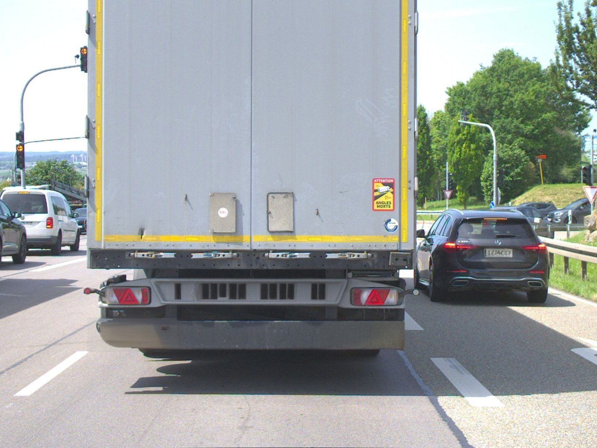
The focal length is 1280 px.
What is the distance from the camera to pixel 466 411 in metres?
9.44

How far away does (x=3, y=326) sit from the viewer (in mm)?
15301

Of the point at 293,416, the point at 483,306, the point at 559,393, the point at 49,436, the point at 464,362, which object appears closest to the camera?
the point at 49,436

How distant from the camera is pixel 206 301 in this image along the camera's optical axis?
992 centimetres

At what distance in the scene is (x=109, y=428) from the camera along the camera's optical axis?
8758mm

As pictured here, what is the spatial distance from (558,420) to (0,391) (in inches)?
170

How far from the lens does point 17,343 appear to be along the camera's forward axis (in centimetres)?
1345

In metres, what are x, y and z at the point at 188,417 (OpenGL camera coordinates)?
(-0.79, -1.38, -9.14)

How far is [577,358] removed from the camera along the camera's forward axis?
42.5 ft

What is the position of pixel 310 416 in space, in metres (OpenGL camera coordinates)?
(0.09, -1.38, -9.23)

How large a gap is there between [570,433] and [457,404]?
1.32m

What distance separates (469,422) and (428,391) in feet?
4.05

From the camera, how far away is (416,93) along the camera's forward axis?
9.65 metres

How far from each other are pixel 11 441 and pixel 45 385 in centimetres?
248

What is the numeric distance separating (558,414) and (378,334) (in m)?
1.45

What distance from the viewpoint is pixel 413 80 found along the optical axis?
9639 mm

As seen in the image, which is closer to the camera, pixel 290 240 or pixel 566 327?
pixel 290 240

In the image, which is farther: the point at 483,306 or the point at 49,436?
the point at 483,306

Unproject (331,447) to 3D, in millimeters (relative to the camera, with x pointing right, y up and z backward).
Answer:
(206, -1388, -8005)

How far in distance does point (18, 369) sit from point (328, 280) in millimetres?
3023

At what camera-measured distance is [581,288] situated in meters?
23.0

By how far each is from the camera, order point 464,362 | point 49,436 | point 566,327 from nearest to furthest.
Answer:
point 49,436, point 464,362, point 566,327

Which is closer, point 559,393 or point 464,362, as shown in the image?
point 559,393
